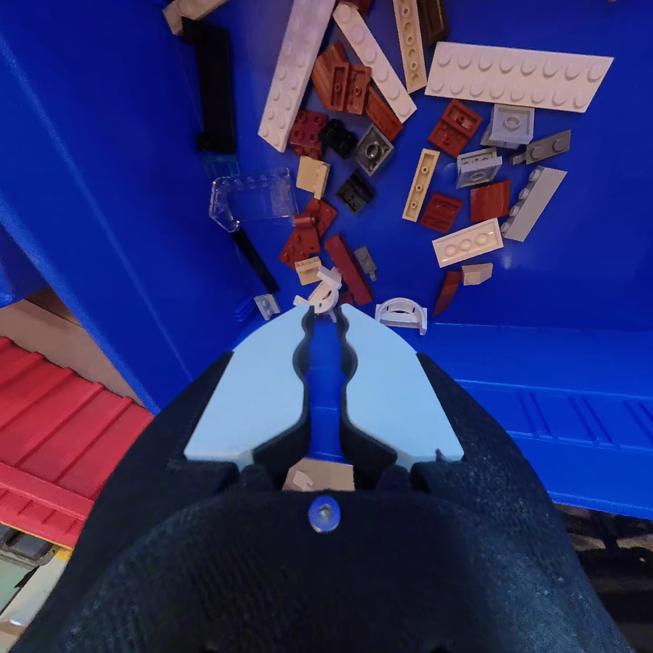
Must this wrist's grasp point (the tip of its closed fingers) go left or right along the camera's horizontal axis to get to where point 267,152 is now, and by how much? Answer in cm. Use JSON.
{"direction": "left", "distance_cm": 3.1}

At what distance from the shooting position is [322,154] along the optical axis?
0.141 m

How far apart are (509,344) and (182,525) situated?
18.3cm

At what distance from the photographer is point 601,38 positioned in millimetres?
101

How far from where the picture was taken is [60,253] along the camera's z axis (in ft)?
0.317

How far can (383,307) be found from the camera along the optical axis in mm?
177

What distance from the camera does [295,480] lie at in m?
0.336

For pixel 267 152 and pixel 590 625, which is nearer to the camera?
pixel 590 625

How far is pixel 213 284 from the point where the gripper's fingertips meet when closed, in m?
0.076

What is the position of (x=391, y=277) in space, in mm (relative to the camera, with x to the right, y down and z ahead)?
(42, -31, 175)

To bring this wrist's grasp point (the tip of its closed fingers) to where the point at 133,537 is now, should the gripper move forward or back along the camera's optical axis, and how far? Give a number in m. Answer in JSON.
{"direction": "back", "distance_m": 0.095}

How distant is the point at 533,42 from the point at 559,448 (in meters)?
0.166

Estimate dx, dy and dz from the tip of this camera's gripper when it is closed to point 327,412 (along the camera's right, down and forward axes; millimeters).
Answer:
(1, 55, 3)

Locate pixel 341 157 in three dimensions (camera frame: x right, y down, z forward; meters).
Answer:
(0.008, -0.087, 0.142)

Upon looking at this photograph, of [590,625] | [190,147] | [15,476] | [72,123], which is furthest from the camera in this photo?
[15,476]

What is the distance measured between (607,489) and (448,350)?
0.086m

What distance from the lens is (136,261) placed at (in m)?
0.122

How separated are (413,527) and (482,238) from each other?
14.5 centimetres

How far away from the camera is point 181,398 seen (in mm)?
77

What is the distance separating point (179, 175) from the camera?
0.137 m

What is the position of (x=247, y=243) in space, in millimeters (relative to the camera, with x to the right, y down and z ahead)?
(-52, -54, 178)

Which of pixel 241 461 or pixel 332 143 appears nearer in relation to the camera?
pixel 241 461

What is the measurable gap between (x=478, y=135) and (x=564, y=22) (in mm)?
39

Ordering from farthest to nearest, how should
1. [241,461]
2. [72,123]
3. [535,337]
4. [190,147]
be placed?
1. [535,337]
2. [190,147]
3. [72,123]
4. [241,461]

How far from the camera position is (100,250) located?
0.108 metres

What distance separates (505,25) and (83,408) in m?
0.402

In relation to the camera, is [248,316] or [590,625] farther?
[248,316]
